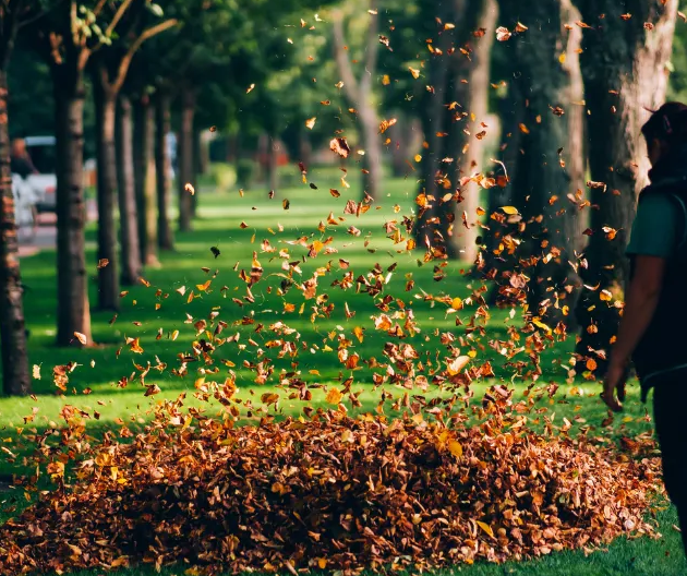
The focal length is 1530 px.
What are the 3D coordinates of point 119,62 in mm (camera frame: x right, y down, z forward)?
(-2690, -2705, 18475)

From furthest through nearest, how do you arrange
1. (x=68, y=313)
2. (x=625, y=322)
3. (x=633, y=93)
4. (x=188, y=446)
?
(x=68, y=313) → (x=633, y=93) → (x=188, y=446) → (x=625, y=322)

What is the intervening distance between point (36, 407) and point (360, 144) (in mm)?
64042

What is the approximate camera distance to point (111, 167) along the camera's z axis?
61.7 feet

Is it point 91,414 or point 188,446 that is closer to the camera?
point 188,446

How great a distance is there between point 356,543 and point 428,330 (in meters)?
9.79

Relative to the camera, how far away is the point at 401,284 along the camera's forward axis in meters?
24.0

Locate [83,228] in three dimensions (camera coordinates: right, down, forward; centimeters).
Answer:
(-244, -56, 1449)

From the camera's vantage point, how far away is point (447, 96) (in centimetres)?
2524

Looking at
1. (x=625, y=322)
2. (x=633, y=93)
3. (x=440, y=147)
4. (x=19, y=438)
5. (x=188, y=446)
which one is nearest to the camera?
(x=625, y=322)

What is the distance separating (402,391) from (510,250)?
15.8 feet

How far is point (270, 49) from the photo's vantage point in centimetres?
3570

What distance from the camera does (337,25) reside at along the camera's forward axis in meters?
57.6

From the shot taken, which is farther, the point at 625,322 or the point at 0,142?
the point at 0,142

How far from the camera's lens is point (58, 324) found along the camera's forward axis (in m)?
15.2

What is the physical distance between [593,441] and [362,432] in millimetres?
2383

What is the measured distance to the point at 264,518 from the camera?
22.4 feet

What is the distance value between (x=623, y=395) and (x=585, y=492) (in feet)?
4.97

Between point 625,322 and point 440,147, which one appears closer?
point 625,322

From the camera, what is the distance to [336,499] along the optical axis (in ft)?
22.3

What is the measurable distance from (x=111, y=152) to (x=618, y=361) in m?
14.1

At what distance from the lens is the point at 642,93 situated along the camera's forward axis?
12324 mm

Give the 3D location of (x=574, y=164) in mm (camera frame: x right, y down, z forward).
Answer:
(2607, -1399, 17234)
